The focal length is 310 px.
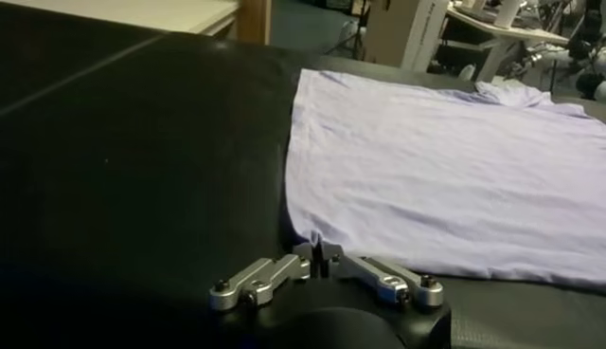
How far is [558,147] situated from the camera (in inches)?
17.60

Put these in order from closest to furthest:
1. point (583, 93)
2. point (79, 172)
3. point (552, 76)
point (79, 172) < point (583, 93) < point (552, 76)

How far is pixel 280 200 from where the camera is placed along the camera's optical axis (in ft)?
0.930

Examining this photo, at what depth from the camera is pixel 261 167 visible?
0.319 meters

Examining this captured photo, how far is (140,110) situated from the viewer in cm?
37.8

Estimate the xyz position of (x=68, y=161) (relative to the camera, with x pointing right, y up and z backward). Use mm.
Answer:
(-218, 13, -286)

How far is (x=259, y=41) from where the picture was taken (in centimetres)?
112.8

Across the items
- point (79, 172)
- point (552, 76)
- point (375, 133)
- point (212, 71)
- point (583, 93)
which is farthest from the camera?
point (552, 76)

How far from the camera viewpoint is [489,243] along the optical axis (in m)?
0.266

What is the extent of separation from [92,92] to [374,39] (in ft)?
4.909

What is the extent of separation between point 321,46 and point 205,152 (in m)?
3.787

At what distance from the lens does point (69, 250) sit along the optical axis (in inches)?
8.43

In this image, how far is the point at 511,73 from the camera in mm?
2092

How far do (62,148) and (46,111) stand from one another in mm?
87

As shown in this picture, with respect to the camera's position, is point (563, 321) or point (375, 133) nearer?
point (563, 321)

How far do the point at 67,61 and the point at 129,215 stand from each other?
1.226 ft

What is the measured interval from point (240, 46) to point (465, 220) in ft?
1.742

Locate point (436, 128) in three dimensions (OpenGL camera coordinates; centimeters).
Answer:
(19.0, 6.7, -44.1)

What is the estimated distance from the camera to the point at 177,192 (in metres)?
0.273

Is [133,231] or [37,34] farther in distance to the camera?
[37,34]

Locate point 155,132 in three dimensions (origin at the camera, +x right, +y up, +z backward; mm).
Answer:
(-164, 48, -344)

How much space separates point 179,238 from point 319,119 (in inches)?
9.69

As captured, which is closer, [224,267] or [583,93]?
[224,267]
